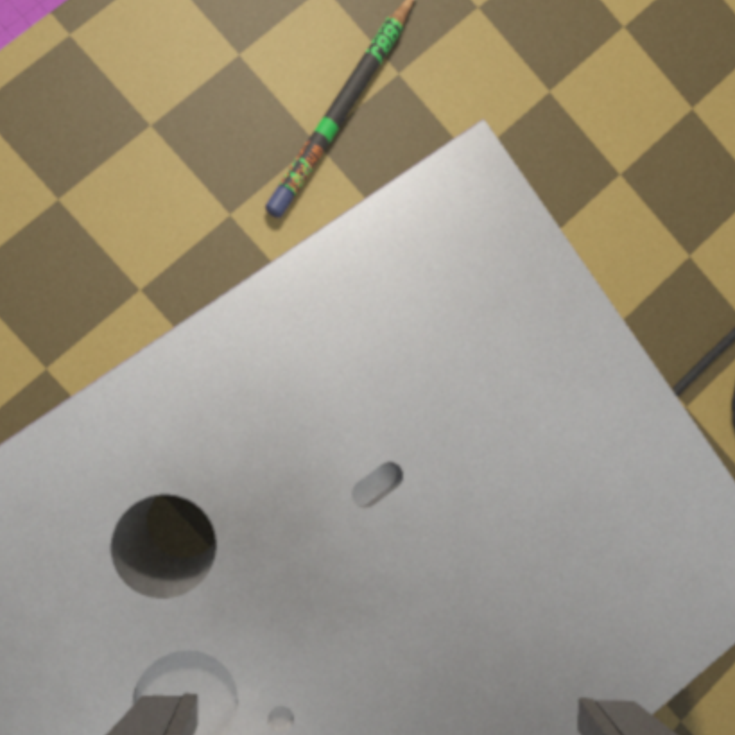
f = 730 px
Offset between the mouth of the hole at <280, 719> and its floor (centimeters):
0.4
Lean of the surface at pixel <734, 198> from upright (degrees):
90
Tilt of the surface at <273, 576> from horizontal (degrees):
0
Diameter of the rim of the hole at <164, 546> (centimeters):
2.8
